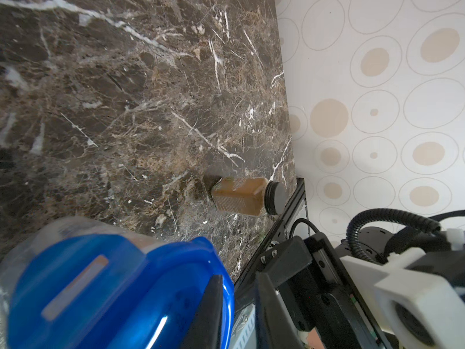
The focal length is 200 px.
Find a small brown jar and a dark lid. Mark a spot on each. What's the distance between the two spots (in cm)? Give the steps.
Small brown jar: pixel (245, 195), depth: about 26.8 cm
Dark lid: pixel (274, 195), depth: about 25.0 cm
Gap in the image plane: about 3.6 cm
Depth gap = 26.8 - 25.0 = 1.8 cm
Distance = sqrt(gap in the image plane^2 + depth gap^2) = sqrt(3.6^2 + 1.8^2) = 4.0 cm
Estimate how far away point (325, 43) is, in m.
0.51
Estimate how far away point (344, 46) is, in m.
0.50
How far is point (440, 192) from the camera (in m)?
0.50
